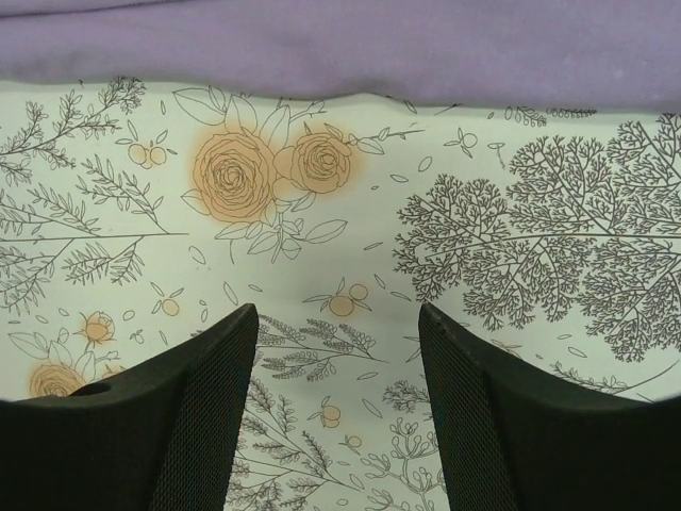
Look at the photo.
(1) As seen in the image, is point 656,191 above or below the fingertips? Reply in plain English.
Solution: Point 656,191 appears above the fingertips in the image.
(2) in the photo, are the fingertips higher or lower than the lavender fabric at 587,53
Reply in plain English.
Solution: The fingertips are lower in the photo.
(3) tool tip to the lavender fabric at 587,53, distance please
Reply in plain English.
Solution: The lavender fabric at 587,53 sits 5.3in from the gripper's fingertips.
